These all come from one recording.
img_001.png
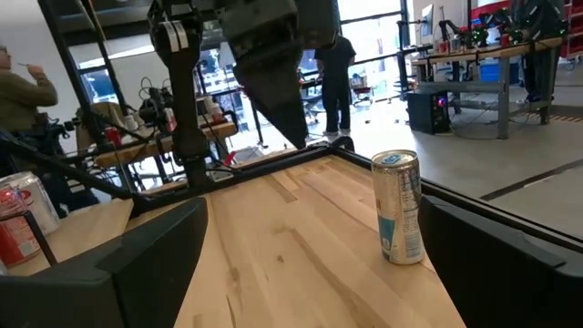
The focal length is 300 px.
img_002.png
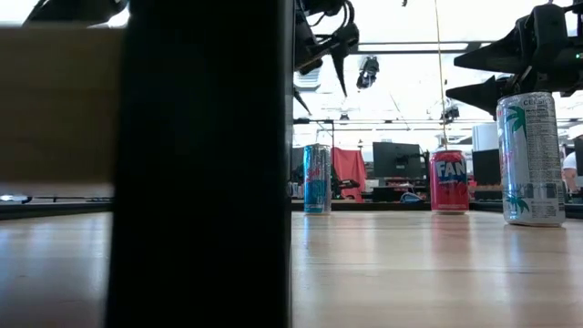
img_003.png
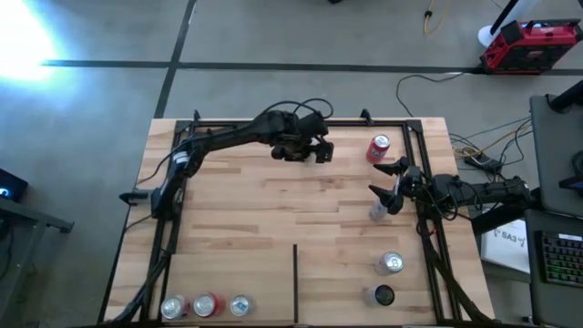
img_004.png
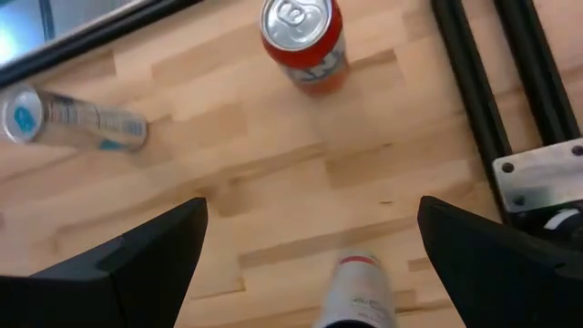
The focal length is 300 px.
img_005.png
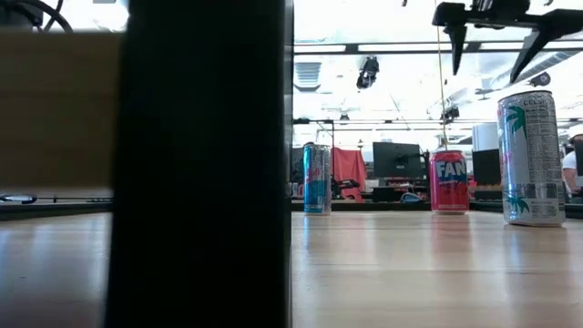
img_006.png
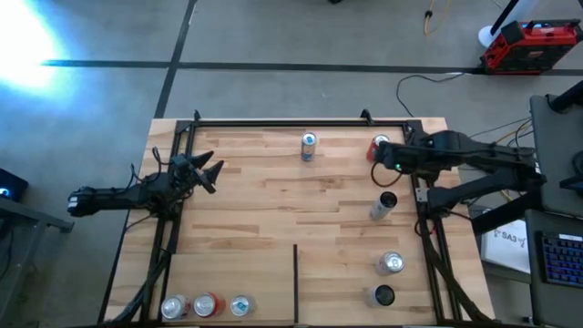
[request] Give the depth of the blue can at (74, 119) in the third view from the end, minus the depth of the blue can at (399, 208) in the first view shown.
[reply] -4.8 centimeters
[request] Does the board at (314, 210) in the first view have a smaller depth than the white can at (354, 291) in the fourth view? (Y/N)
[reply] N
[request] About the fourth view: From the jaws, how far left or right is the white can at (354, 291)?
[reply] 3.4 centimeters to the right
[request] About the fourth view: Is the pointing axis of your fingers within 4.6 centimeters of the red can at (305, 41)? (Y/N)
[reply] N
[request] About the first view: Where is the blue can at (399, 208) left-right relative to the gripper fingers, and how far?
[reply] 11.2 centimeters to the right
